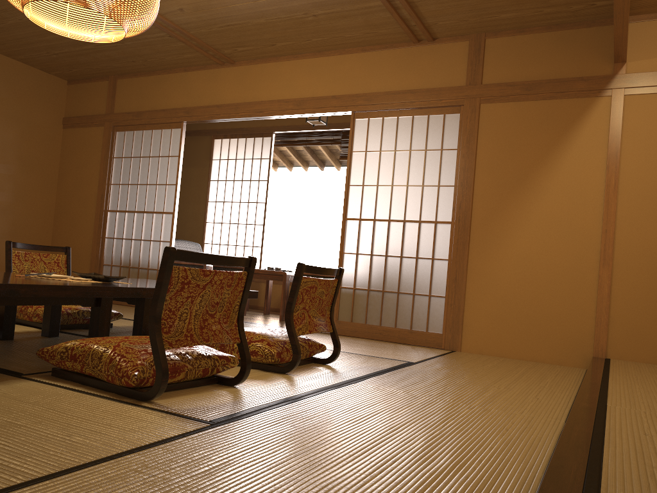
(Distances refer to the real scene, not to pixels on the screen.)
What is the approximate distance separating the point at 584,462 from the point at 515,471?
0.23 meters

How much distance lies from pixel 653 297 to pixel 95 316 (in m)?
3.48

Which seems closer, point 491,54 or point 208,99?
point 491,54

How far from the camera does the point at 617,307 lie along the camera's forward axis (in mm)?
3927

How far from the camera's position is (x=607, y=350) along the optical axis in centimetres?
393

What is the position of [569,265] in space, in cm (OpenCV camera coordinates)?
(173, 5, 408)

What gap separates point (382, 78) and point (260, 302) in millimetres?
3447

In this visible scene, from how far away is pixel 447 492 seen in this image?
1.36 meters

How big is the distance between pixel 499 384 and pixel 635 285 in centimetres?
157

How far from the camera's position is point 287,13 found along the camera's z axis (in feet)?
14.5

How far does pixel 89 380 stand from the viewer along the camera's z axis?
2139mm

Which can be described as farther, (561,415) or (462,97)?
(462,97)

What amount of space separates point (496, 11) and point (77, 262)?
4971 millimetres

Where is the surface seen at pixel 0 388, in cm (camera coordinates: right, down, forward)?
(-115, 46, 199)

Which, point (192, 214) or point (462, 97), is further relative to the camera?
point (192, 214)

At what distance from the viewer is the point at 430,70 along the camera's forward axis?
466 centimetres

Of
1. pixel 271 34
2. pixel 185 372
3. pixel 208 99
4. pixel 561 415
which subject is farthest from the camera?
pixel 208 99

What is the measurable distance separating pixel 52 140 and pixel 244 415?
575 centimetres

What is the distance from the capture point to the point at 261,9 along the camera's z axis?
440cm

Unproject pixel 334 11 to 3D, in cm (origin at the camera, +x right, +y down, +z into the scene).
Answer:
(5, -187, 433)

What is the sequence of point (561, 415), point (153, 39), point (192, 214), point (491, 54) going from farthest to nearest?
point (192, 214)
point (153, 39)
point (491, 54)
point (561, 415)

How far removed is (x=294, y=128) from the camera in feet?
23.5

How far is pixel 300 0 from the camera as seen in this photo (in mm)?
4204
